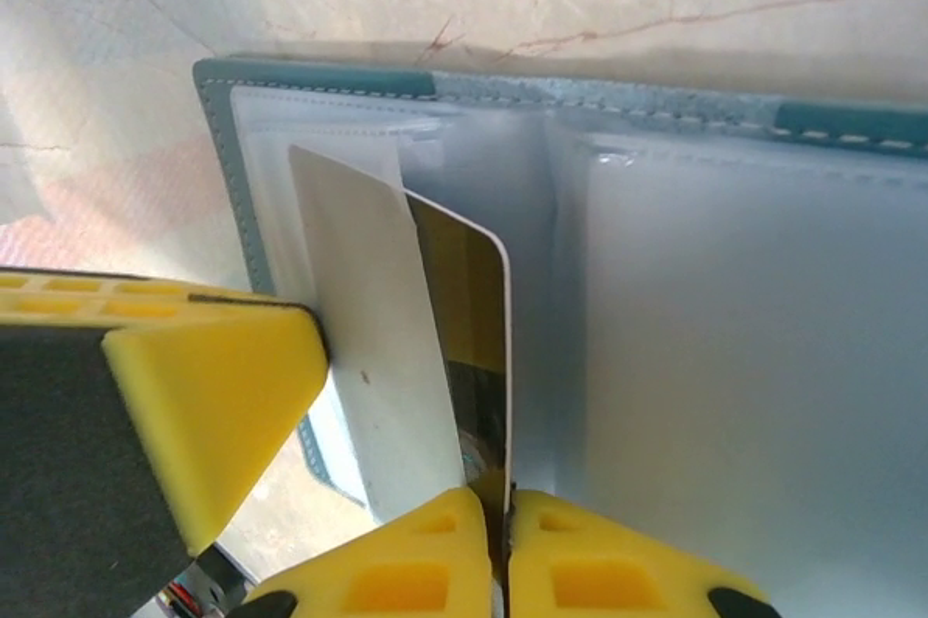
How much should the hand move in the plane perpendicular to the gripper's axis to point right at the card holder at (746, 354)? right: 0.029 m, up: 0.035 m
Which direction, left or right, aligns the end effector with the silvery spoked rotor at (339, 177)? not in the image
